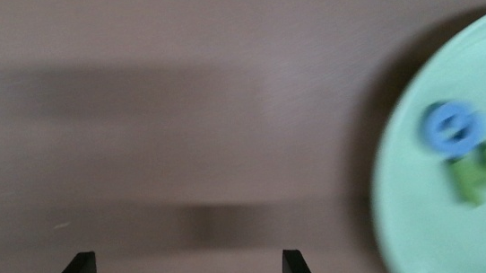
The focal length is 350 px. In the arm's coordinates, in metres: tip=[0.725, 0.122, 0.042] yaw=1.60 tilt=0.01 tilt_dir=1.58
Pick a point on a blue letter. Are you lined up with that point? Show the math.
Blue letter: pixel (454, 128)
Going straight down, the gripper lands at: (192, 224)
Offset right in the image ~ 0.148 m
Offset up in the image ~ 0.056 m
Image right, in the arm's axes = (cos(yaw), sin(yaw)) = (cos(1.60), sin(1.60)) = (-0.029, 1.000)
Image up, in the arm's axes = (-sin(yaw), cos(yaw)) = (-1.000, -0.029)
Move = offset right * image right + offset up * image up = 0.148 * (-0.029, 1.000) + 0.056 * (-1.000, -0.029) = (-0.060, 0.146) m
New position = tip + move = (0.725, 0.122) + (-0.060, 0.146) = (0.665, 0.268) m
Length of the move = sqrt((-0.060)**2 + 0.146**2) = 0.158 m
Lined up (within 0.02 m)? 0.158 >= 0.02, so no
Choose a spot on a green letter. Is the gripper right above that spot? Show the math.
Green letter: pixel (476, 176)
Going straight down, the gripper lands at: (192, 224)
Offset right in the image ~ 0.164 m
Offset up in the image ~ 0.027 m
Image right, in the arm's axes = (cos(yaw), sin(yaw)) = (cos(1.60), sin(1.60)) = (-0.029, 1.000)
Image up, in the arm's axes = (-sin(yaw), cos(yaw)) = (-1.000, -0.029)
Move = offset right * image right + offset up * image up = 0.164 * (-0.029, 1.000) + 0.027 * (-1.000, -0.029) = (-0.032, 0.163) m
New position = tip + move = (0.725, 0.122) + (-0.032, 0.163) = (0.693, 0.285) m
Length of the move = sqrt((-0.032)**2 + 0.163**2) = 0.166 m
Lined up (within 0.02 m)? 0.166 >= 0.02, so no
